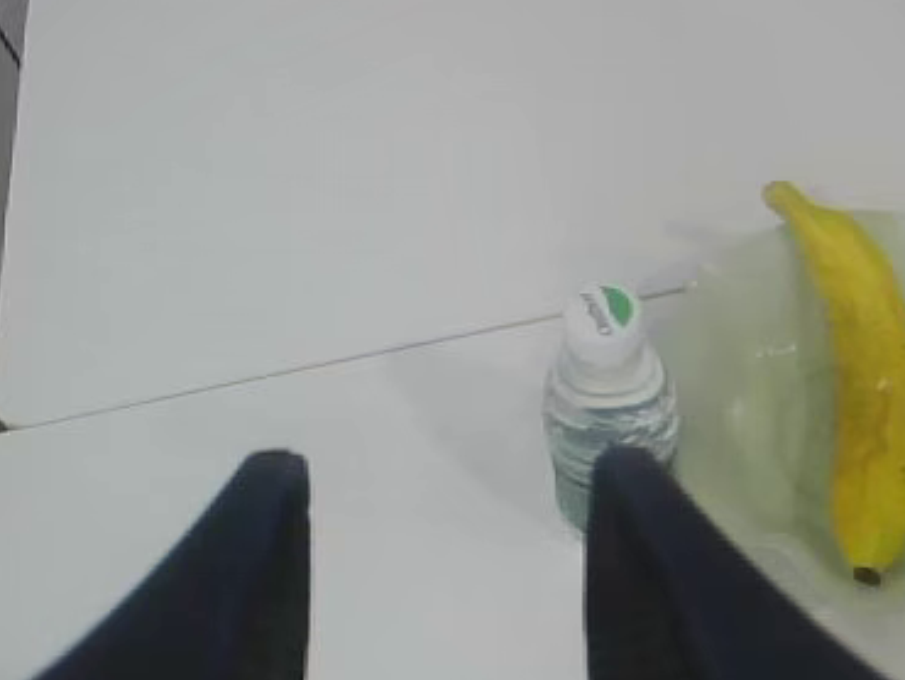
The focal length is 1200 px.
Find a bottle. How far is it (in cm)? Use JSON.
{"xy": [612, 402], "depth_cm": 50.5}
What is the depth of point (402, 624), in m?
0.597
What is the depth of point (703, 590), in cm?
9.0
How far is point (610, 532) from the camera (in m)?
0.104
